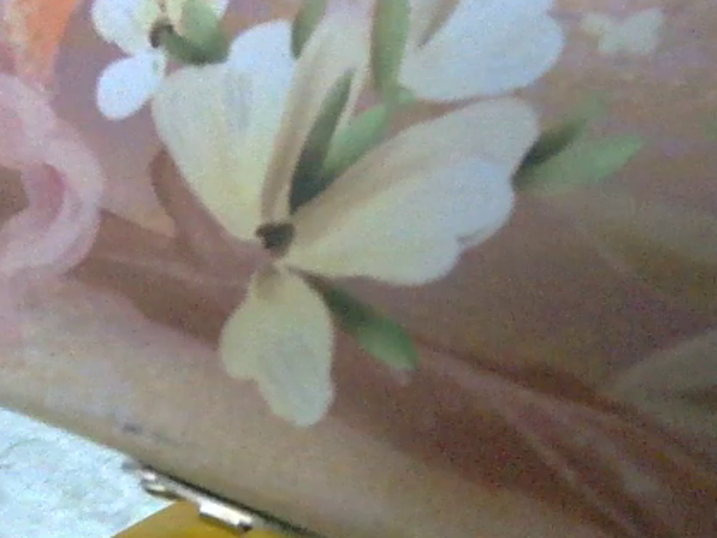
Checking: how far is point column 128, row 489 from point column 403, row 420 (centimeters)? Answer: 16.0
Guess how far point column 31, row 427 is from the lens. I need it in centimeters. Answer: 21.0
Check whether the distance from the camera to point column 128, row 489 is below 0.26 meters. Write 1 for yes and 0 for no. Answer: 1
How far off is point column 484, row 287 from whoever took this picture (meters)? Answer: 0.065
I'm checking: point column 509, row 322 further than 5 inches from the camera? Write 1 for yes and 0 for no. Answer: 0
